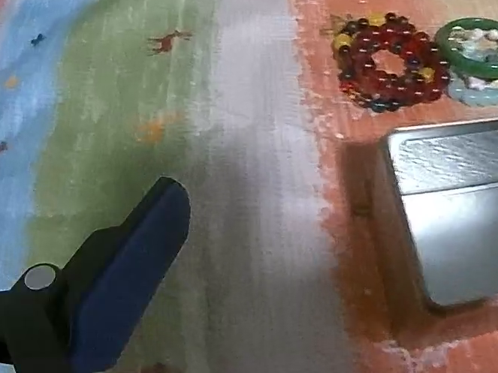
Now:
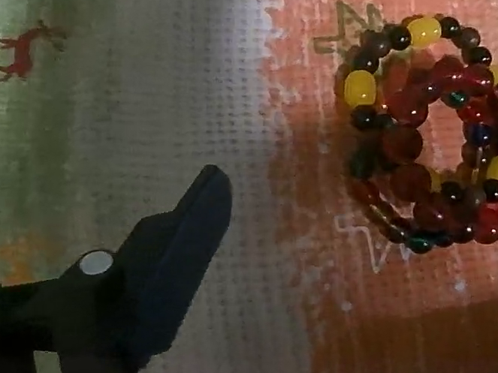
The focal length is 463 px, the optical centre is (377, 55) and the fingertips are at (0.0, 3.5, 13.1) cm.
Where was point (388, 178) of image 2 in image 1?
[360, 81]
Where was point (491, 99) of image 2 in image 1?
[419, 48]
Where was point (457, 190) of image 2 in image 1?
[398, 85]
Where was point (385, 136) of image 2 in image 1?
[355, 64]
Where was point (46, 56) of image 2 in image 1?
[179, 43]
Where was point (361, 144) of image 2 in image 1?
[344, 68]
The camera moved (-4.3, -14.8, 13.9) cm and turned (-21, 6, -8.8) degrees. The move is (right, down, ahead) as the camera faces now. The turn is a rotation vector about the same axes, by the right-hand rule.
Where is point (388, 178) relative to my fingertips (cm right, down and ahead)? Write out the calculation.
Match in image 1: (360, 81)
Lens distortion: small
With the camera's turn undone = (360, 81) rotated by (21, -6, 8.8) degrees = (318, -101)
Shift in y = -101 − 178 = -279 px
Pixels from centre = -101 − 55 = -156 px
Depth = (focal length × move down − pixels from centre × move ahead) ÷ shift = (463 × (-14.8) − (-156) × 13.9) ÷ (-279) = (-6852.4 − (-2168.4)) ÷ (-279) = -4684 ÷ (-279) = 16.8 cm
Right of the camera = (x − centre x) × depth ÷ focal length = (388 − 377) × 16.8 ÷ 463 = 0.4 cm
Down from the camera = (y − centre y) × depth ÷ focal length = (178 − 55) × 16.8 ÷ 463 = 4.5 cm
From the fingertips = (right, down, depth) − fingertips = (0.4, 4.5, 16.8) − (0.0, 3.5, 13.1) = (0.4, 1.0, 3.7) cm
Would the fingertips close on that exact spot? no
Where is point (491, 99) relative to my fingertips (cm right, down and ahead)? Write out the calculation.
Match in image 1: (419, 48)
Lens distortion: small
With the camera's turn undone = (419, 48) rotated by (21, -6, 8.8) degrees = (386, -126)
Shift in y = -126 − 99 = -225 px
Pixels from centre = -126 − 55 = -181 px
Depth = (focal length × move down − pixels from centre × move ahead) ÷ shift = (463 × (-14.8) − (-181) × 13.9) ÷ (-225) = (-6852.4 − (-2515.9)) ÷ (-225) = -4336.5 ÷ (-225) = 19.3 cm
Right of the camera = (x − centre x) × depth ÷ focal length = (491 − 377) × 19.3 ÷ 463 = 4.8 cm
Down from the camera = (y − centre y) × depth ÷ focal length = (99 − 55) × 19.3 ÷ 463 = 1.8 cm
From the fingertips = (right, down, depth) − fingertips = (4.8, 1.8, 19.3) − (0.0, 3.5, 13.1) = (4.8, -1.7, 6.2) cm
Would the fingertips close on that exact spot? no
